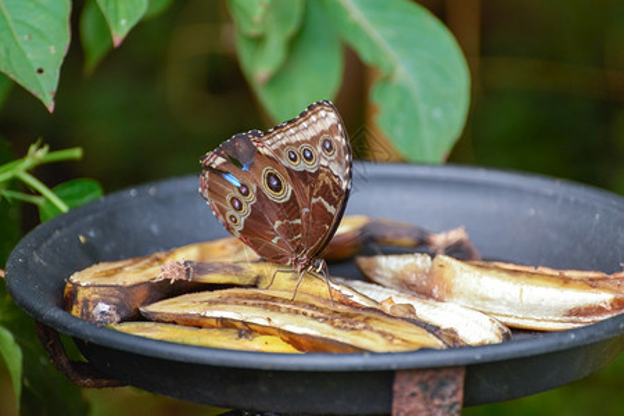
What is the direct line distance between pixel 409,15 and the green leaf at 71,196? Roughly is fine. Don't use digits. Twenty-four centimetres.
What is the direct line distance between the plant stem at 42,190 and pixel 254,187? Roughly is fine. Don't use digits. Fifteen centimetres.
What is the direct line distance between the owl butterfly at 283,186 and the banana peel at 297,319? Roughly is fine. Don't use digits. Nine centimetres.
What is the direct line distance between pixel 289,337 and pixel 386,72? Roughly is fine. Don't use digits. Thirty centimetres.
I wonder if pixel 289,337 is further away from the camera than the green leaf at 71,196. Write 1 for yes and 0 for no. 0
